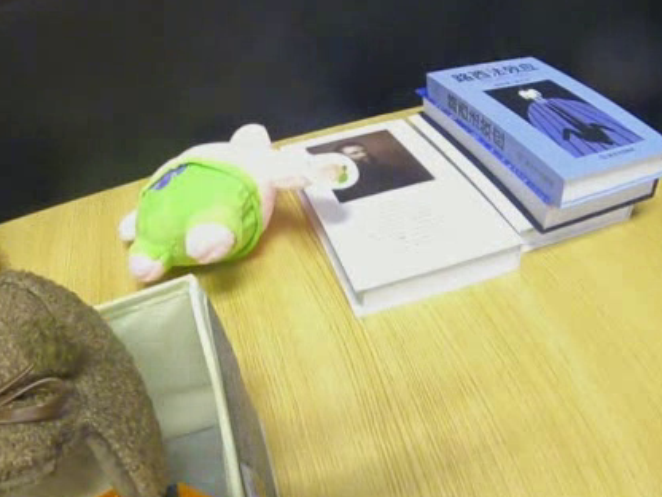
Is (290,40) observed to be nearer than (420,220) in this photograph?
No

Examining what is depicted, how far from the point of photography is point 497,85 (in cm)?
54.7

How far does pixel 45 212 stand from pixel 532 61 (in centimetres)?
69.9

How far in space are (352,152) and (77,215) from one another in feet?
1.191

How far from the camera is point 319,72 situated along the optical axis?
73.7cm

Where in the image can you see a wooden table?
(551, 445)

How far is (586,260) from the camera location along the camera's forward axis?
0.466 m

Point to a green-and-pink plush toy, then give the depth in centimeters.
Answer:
[210, 206], 42.6 centimeters

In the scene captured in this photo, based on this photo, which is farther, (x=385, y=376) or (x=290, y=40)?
(x=290, y=40)

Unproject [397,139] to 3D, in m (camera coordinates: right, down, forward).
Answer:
(0.083, -0.143, 0.602)

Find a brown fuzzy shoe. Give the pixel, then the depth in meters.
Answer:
[26,379], 0.126 meters

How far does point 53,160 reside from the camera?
2.244 feet

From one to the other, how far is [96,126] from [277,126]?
271 millimetres

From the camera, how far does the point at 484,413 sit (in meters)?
0.354

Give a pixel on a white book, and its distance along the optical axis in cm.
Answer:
(409, 220), 48.1 cm

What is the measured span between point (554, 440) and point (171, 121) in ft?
2.154

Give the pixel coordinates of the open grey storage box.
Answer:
[218,379]

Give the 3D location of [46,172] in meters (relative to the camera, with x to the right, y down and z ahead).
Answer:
(-0.418, -0.138, 0.693)

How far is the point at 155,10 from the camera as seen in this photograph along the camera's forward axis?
60.2cm

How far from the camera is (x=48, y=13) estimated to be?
54.9 cm

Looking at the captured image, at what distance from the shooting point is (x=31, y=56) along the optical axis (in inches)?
22.73
